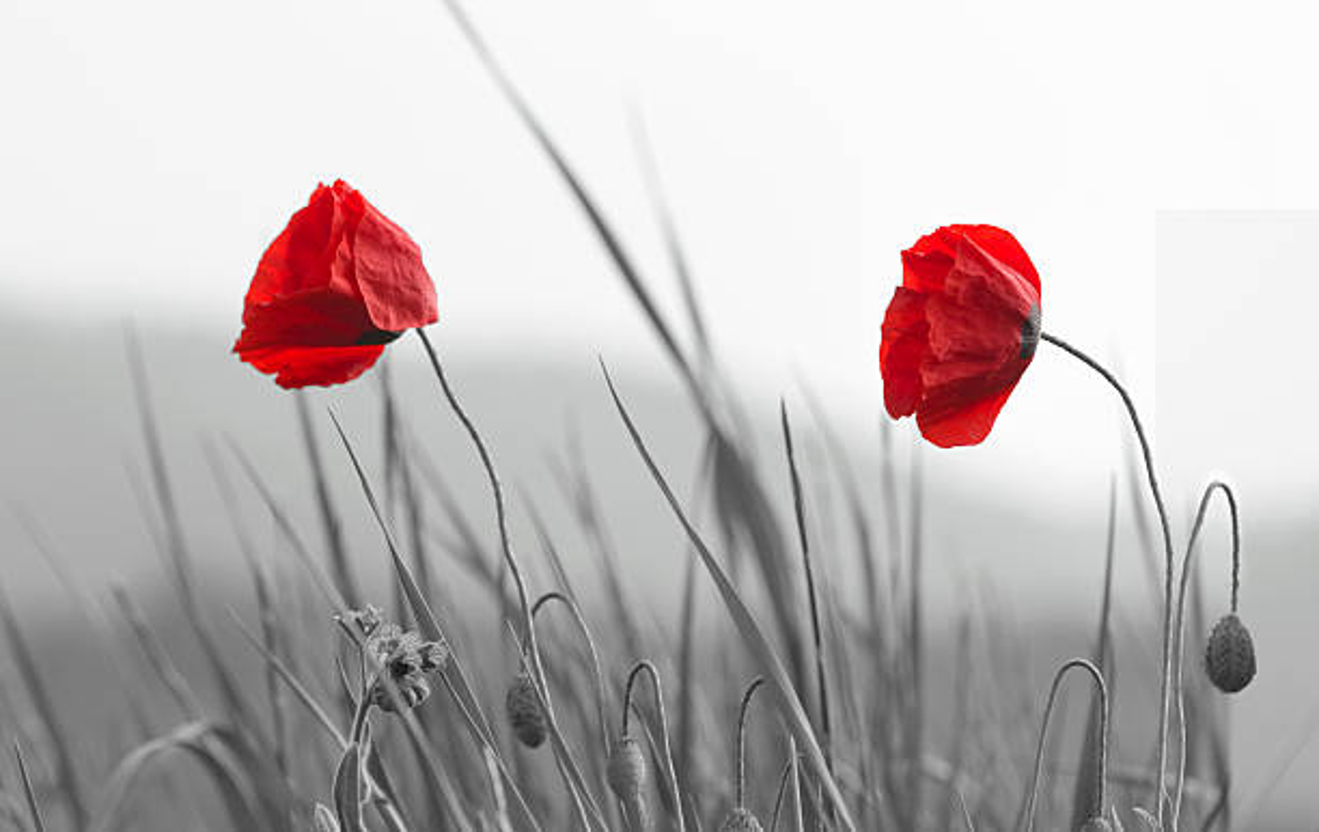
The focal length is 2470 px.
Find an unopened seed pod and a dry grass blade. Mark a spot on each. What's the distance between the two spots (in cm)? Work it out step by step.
Unopened seed pod: at (1229, 656), depth ≈ 67.6 cm
Dry grass blade: at (434, 626), depth ≈ 64.2 cm
Offset in the image plane ≈ 21.5 cm
Depth offset = 67.6 − 64.2 = 3.4 cm
Straight-line distance = √(offset in the image plane² + depth offset²) = √(21.5² + 3.4²) = 21.8 cm
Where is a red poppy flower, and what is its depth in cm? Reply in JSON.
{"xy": [960, 333], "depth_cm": 66.4}
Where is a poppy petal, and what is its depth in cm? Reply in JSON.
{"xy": [313, 363], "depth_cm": 69.7}
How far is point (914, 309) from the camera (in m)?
0.687
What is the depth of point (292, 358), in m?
0.699
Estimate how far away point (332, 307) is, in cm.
67.5
